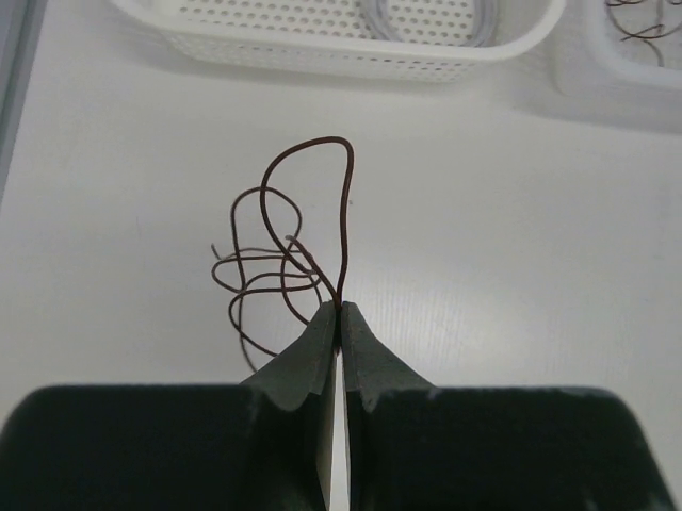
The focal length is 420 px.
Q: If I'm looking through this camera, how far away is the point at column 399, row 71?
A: Looks like 0.348 m.
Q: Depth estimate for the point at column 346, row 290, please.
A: The depth is 0.368 m.
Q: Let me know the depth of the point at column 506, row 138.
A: 0.386 m, roughly.
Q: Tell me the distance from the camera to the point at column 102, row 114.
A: Looks like 0.366 m.
